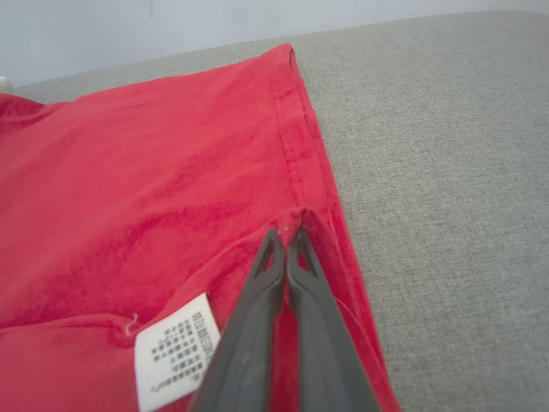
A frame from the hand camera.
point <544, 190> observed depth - 131 mm.
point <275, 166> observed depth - 161 mm.
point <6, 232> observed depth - 163 mm.
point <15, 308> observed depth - 130 mm.
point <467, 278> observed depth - 111 mm.
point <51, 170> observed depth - 189 mm.
